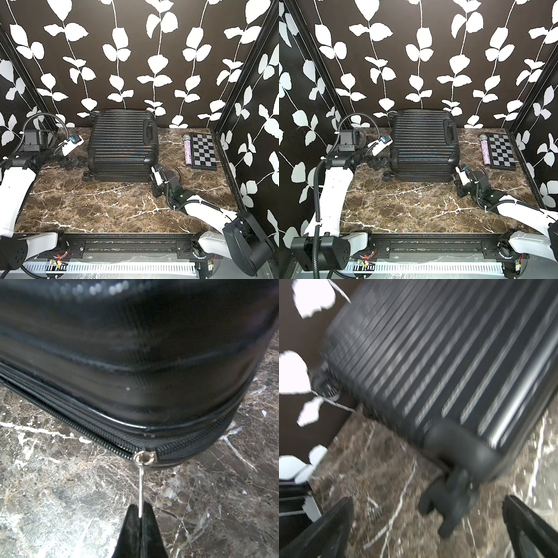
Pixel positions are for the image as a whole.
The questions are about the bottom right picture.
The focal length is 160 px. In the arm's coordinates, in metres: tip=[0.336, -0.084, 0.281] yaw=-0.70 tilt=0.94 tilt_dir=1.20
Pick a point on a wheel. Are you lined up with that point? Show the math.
Wheel: at (451, 504)
Spot straight below the gripper: (455, 496)
Error right in the picture ≈ -0.004 m
Error up in the picture ≈ -0.006 m
Picture right, in the arm's axes = (cos(yaw), sin(yaw)) = (cos(-0.70), sin(-0.70)) = (0.765, -0.644)
Picture up, in the arm's axes = (-sin(yaw), cos(yaw)) = (0.644, 0.765)
Move = error right * picture right + error up * picture up = -0.004 * (0.765, -0.644) + (-0.006) * (0.644, 0.765) = (-0.007, -0.002) m
New position = tip + move = (0.336, -0.084) + (-0.007, -0.002) = (0.329, -0.086) m
Length of the move = sqrt((-0.007)^2 + (-0.002)^2) = 0.007 m
Lined up (within 0.02 m)? 0.007 < 0.02, so yes
